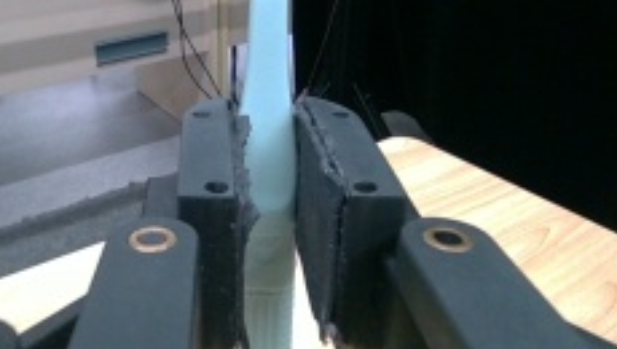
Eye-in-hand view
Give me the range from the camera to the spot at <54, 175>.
I'd say 167 cm.
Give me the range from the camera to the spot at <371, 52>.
I'd say 162 cm.
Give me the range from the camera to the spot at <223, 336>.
I'd say 8 cm.
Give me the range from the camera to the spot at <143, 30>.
I'd say 153 cm.
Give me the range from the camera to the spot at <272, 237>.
I'd say 11 cm.
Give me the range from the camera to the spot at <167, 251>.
I'd say 7 cm.
